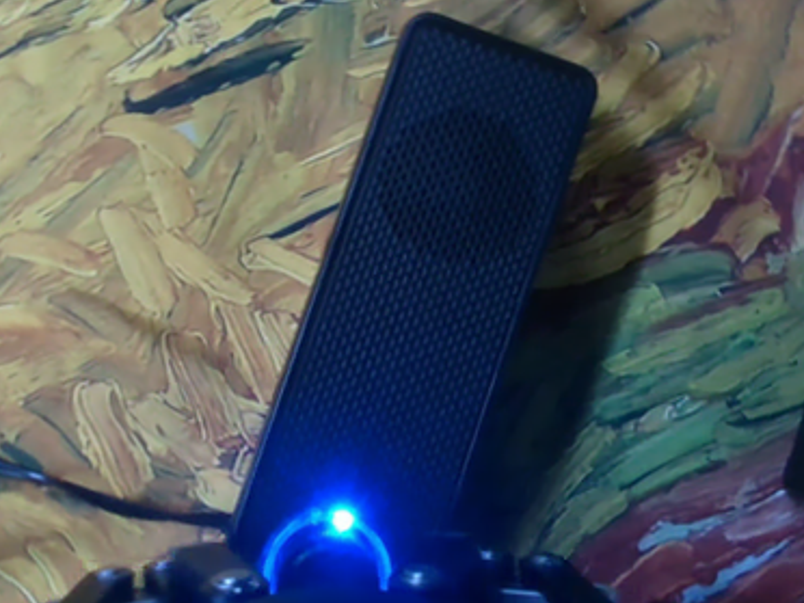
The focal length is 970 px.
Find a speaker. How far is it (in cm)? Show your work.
Pixel: (480, 117)
Edges: (339, 526), (508, 42)
Span in pixels = sqrt((508 - 339)^2 + (526 - 42)^2) = 513 px
True span: about 14.1 cm
Distance from the camera = focal length * true span / span in pixels = 970 * 14.1 / 513 = 26.7 cm
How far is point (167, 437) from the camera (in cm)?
32.1
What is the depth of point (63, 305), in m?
0.32
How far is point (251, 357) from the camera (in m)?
0.32
